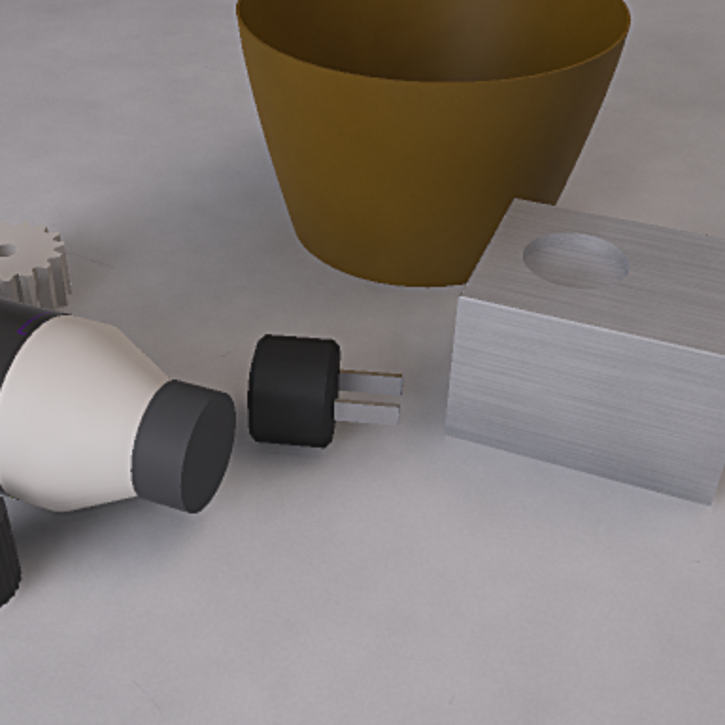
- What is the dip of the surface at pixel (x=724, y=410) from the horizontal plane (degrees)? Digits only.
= 90
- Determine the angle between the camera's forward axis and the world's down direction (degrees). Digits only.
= 53
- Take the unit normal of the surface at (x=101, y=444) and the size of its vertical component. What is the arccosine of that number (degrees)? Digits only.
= 64
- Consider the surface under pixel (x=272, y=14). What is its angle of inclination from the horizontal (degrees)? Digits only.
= 80
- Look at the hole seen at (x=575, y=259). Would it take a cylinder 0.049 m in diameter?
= no
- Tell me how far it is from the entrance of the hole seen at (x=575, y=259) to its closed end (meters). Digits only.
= 0.004
